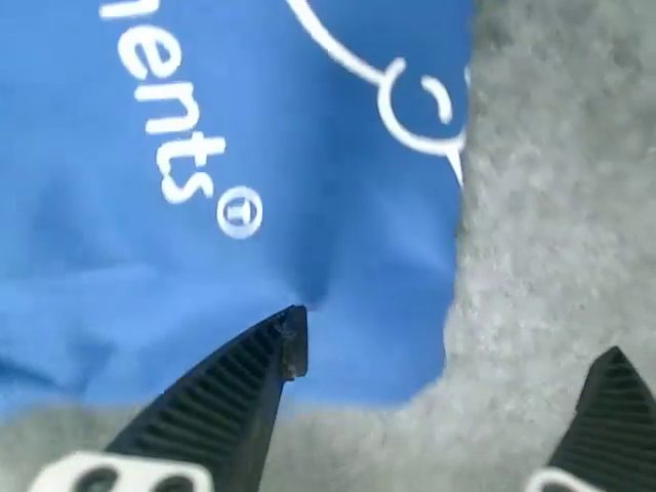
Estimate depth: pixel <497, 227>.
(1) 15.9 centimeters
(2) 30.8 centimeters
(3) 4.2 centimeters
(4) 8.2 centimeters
(1)
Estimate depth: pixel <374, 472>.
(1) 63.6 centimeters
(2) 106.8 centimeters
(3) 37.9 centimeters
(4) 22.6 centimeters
(4)
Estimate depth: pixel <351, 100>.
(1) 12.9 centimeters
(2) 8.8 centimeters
(1)
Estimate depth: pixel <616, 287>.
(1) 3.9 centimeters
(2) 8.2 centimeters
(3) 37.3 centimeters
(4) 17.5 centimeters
(4)
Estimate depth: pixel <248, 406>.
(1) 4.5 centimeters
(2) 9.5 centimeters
(2)
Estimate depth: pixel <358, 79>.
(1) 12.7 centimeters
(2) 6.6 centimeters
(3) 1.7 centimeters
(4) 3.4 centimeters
(1)
